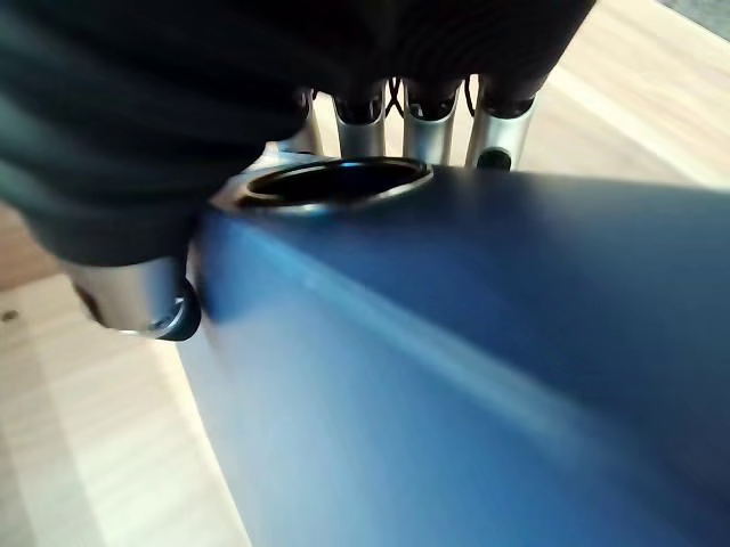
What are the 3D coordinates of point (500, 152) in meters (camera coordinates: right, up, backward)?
(0.051, 0.047, -0.122)

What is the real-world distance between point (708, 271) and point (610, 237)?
1.4 centimetres

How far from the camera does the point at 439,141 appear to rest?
0.130 m

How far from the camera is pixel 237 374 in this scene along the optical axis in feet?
0.321

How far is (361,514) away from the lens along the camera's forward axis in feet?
0.210

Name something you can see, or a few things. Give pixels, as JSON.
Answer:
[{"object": "folder", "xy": [479, 364]}]

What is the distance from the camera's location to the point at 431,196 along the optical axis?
84 millimetres

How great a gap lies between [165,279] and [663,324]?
3.58 inches

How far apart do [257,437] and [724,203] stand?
0.125 meters

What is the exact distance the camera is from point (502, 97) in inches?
4.05

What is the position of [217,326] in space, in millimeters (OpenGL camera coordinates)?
(-37, -10, -101)

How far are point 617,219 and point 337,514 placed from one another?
3.14 inches

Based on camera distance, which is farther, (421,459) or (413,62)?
(413,62)

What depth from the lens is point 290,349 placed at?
0.068m

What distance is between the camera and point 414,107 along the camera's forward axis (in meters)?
0.124

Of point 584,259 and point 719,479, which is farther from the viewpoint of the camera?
point 584,259

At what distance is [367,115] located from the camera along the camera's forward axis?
126 millimetres

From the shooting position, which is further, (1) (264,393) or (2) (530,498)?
(1) (264,393)
